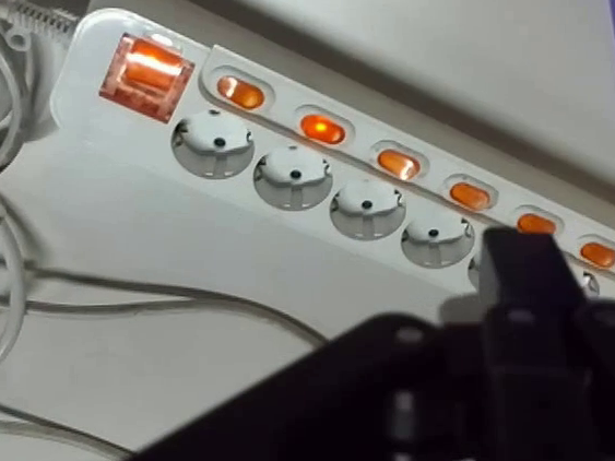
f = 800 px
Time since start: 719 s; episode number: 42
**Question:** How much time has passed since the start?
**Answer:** 719 s

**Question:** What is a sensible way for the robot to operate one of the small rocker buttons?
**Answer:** Press gently with a closed fingertip

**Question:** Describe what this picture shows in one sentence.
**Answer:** A white power strip with round sockets and a row of orange switches lies on a pale surface near some cables, with a dark gripper in the foreground.

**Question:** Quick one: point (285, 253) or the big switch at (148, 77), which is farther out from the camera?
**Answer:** point (285, 253)

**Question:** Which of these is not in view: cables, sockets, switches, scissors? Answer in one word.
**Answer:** Scissors

